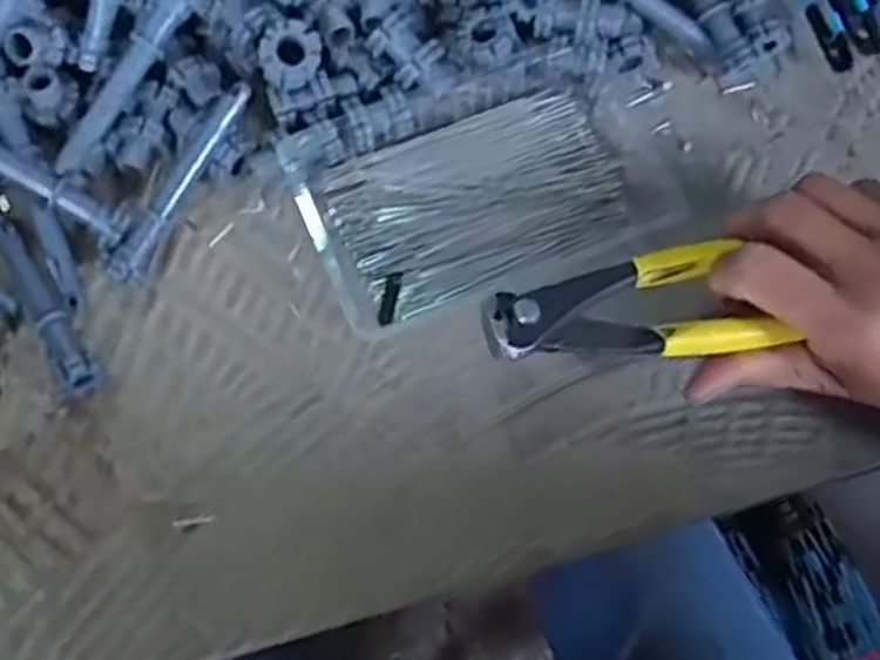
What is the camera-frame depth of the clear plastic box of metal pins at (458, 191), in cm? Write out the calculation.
Opposite edges: (309, 236), (637, 112)
Real span across the line of sight ~ 15.2 cm
Span in the image = sqrt((637 - 309)**2 + (236 - 112)**2) = 351 px
Focal length ~ 910 px
Depth = focal length * real span / span in the image = 910 * 15.2 / 351 = 39.4 cm
